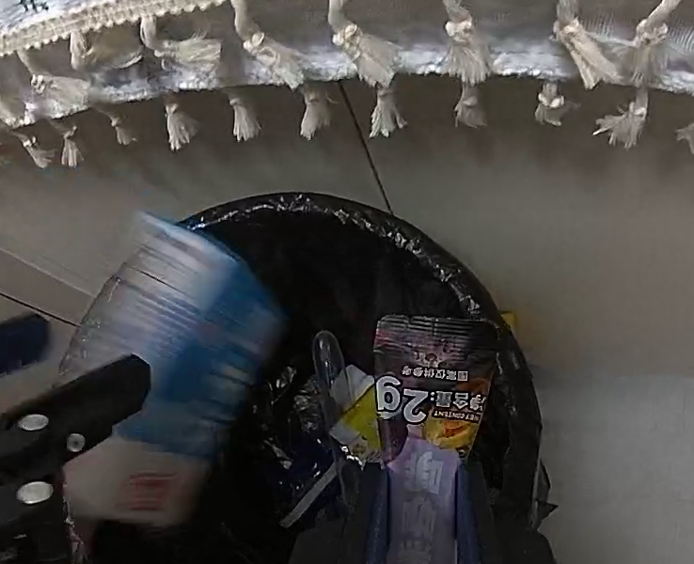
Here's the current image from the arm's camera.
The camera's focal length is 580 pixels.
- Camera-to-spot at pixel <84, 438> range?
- 14.0 cm
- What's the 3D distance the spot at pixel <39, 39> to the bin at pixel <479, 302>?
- 23.5 cm
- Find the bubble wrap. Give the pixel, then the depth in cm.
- I can't find the bubble wrap in this picture.
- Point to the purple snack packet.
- <433, 386>
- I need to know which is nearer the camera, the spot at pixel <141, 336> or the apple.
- I can't spot any apple.
